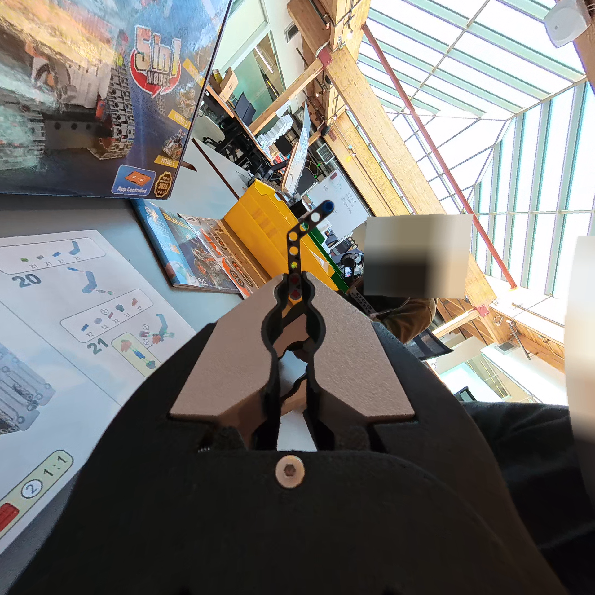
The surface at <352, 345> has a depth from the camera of 8.5cm.
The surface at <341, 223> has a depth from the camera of 387.7cm.
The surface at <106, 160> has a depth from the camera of 19.4cm.
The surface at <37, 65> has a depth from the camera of 12.8cm.
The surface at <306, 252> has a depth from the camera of 51.2cm.
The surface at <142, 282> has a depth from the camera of 22.3cm.
